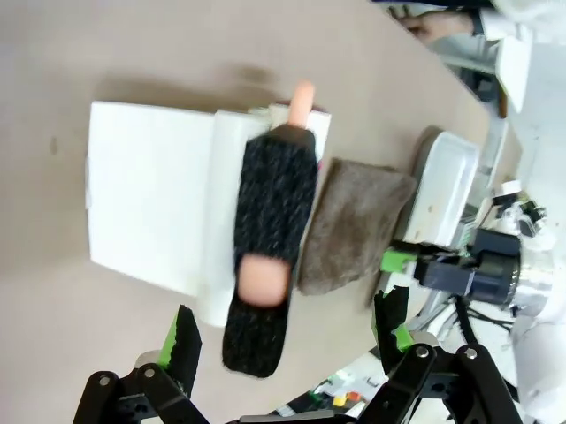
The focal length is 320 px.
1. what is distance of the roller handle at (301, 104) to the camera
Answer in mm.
Around 176 mm.
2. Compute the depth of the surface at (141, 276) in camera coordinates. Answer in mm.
Around 181 mm.
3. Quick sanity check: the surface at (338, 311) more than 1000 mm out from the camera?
No.
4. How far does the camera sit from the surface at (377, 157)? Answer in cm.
Around 37.5 cm.
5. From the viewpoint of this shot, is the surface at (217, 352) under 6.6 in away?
No.
